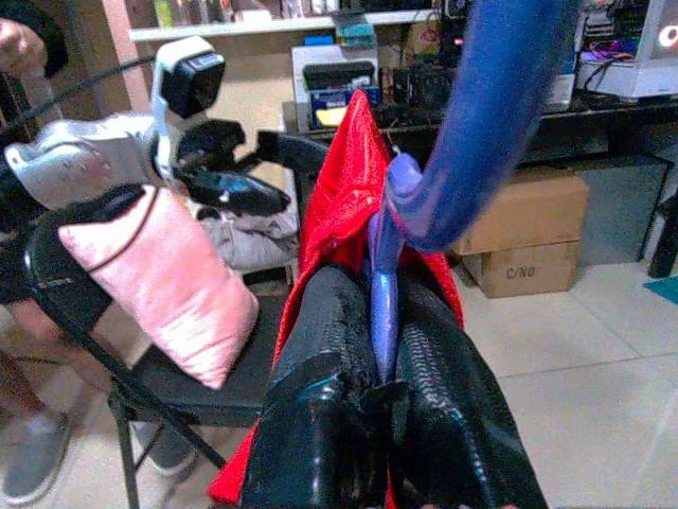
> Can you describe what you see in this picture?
Black gripper fingers reach toward a red cloth and a curved blue object in a cluttered room, with a white and black robot arm, a pink pillow on a black chair, cardboard boxes and a person's legs at the left.
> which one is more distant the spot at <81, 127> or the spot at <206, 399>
The spot at <206, 399> lies farther out.
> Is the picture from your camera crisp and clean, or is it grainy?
It is grainy, with visible noise across the image.
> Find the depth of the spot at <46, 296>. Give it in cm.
It's 64.9 cm away.
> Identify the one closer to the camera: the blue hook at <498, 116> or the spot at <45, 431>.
Pretty sure it's the blue hook at <498, 116>.
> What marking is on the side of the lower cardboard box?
Dark printed lettering reading "C/NO"
